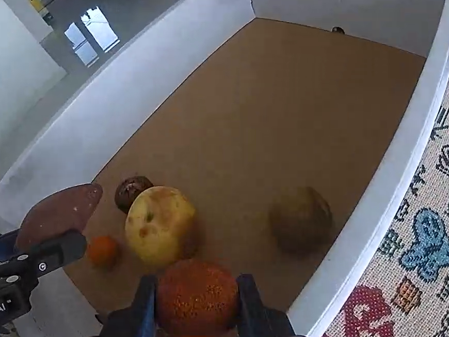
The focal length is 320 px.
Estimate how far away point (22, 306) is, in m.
0.134
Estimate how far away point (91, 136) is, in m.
0.347
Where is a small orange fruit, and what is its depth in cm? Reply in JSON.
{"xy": [102, 252], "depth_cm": 29.4}
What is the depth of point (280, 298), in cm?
23.0
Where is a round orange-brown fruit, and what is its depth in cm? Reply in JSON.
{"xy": [196, 299], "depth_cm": 10.8}
